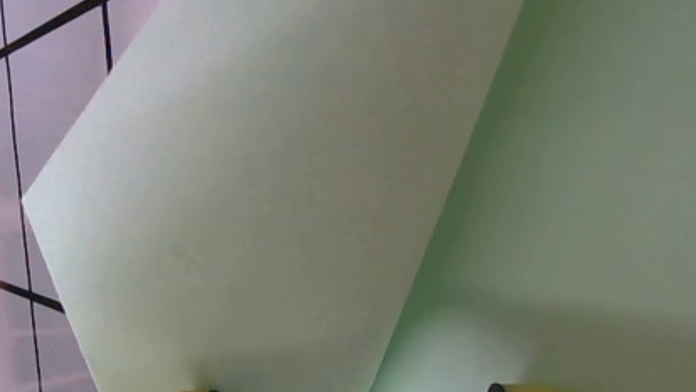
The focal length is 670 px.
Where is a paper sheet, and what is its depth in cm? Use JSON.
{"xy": [234, 207], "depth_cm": 9.7}
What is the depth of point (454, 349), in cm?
10.6
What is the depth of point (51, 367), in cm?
25.9
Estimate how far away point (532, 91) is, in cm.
9.1
